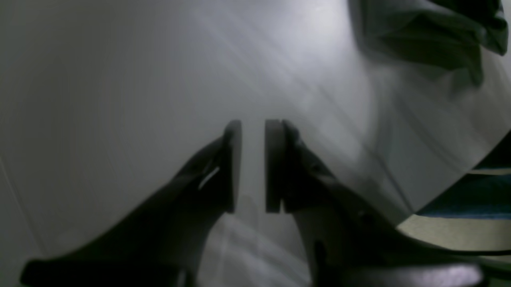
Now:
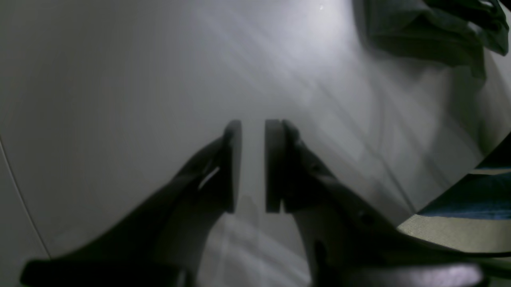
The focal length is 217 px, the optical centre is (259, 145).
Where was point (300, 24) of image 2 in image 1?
[299, 26]
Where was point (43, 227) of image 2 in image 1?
[43, 227]
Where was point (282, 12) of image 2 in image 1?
[281, 15]
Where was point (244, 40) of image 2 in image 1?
[244, 41]
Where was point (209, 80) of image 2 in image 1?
[209, 81]
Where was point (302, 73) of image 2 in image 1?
[301, 75]
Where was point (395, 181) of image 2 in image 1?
[393, 182]
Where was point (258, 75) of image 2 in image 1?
[257, 77]
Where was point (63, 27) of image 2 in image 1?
[64, 29]
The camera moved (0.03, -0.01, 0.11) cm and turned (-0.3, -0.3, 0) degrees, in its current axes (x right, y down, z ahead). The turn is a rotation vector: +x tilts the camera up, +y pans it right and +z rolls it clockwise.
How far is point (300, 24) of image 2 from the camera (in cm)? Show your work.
Match in image 1: (299, 26)
Lens distortion: small
With the camera's turn undone = (299, 26) rotated by (0.3, 0.3, 0) degrees = (300, 24)
Parallax in x = 300 - 300 = 0 px, too small to triangulate
Estimated depth ≈ 17.4 cm
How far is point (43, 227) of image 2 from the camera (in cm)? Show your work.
Match in image 1: (43, 227)
Lens distortion: too large to triangulate
Estimated depth ≈ 12.1 cm
